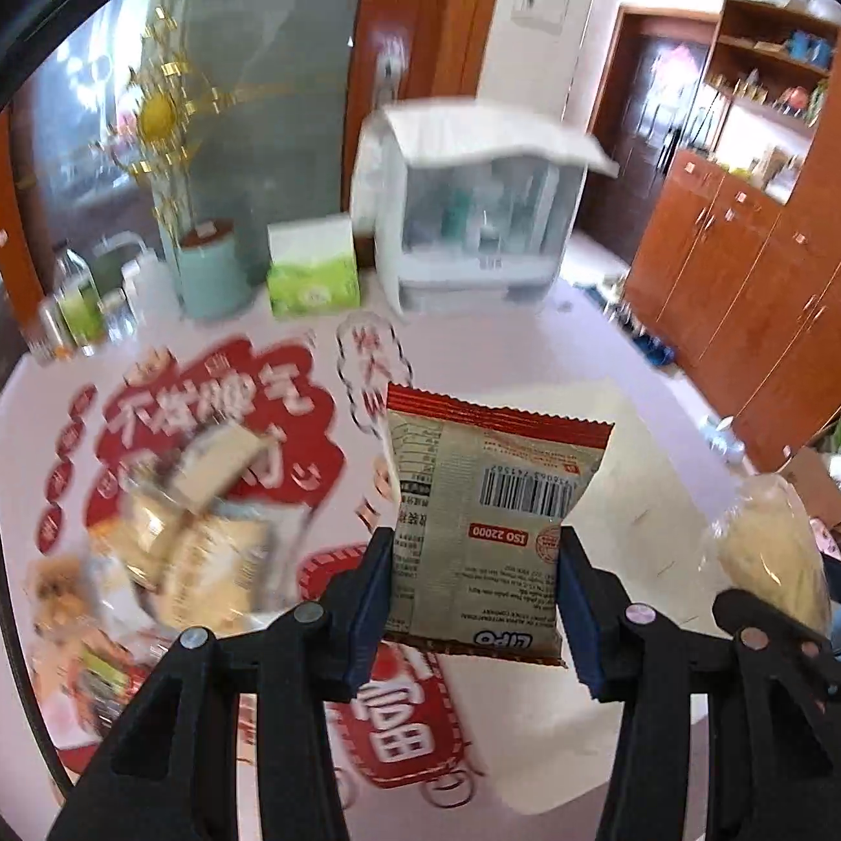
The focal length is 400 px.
If the camera had to dodge the teal canister, which way should it dodge, left or right?
right
When sorting by increasing size, is it an error if the green tissue box at pixel [313, 275] comes earlier than the barcode?
yes
If the barcode should be pushed toward the teal canister, do the fingers go on its left or right side in the camera image?
right
If a camera held a short fixed distance away must tile images to capture a whole object, which of the green tissue box at pixel [313, 275] or the barcode would need more tiles?
the green tissue box
Flicking between left and right images of a stereo camera here, which would appear to jump less: the teal canister or the barcode?
the teal canister
